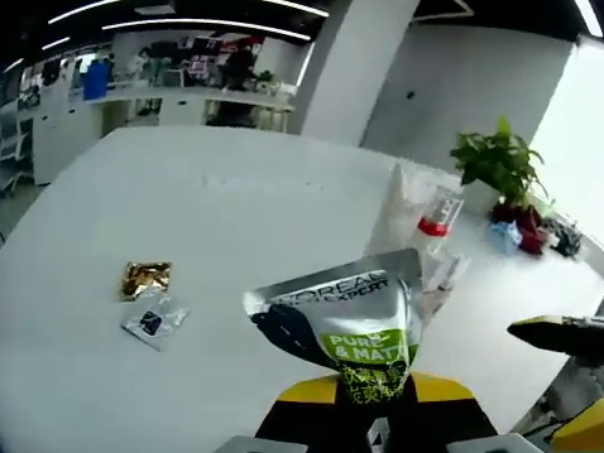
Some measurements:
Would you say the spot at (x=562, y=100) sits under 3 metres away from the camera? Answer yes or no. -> yes
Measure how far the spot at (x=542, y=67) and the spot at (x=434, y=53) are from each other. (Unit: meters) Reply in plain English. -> approx 1.39 metres
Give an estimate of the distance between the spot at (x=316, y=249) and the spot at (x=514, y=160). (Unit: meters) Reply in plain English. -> About 0.78 metres.
